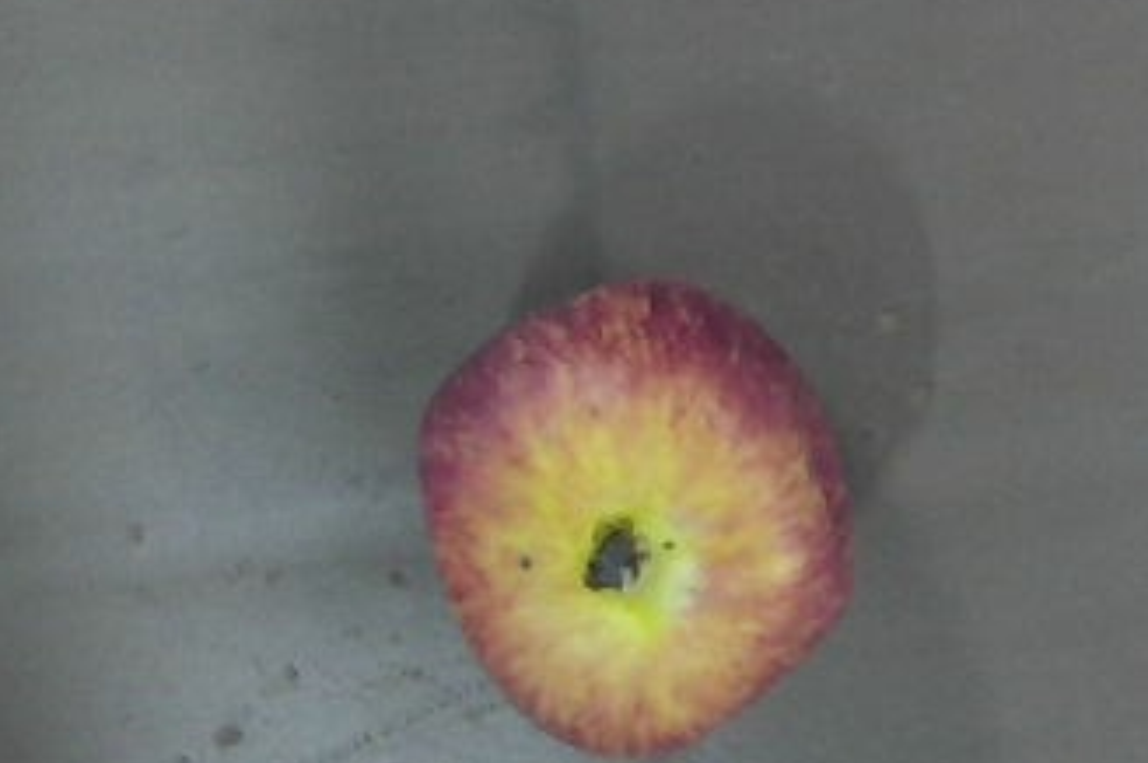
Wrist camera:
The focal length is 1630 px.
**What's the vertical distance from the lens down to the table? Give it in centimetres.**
28.5

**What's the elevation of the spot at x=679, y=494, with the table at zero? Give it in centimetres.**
6.2

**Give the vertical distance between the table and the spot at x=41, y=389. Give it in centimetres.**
0.0

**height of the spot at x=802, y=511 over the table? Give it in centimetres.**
5.7

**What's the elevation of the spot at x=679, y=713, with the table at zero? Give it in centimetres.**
6.0

